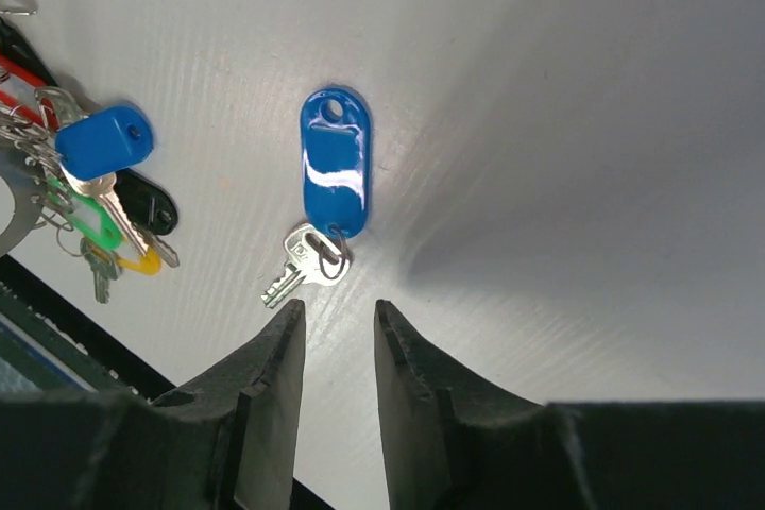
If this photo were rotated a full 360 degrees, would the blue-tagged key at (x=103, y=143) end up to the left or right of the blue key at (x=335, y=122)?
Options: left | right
left
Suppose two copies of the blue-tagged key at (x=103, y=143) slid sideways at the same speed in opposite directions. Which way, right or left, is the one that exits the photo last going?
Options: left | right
right
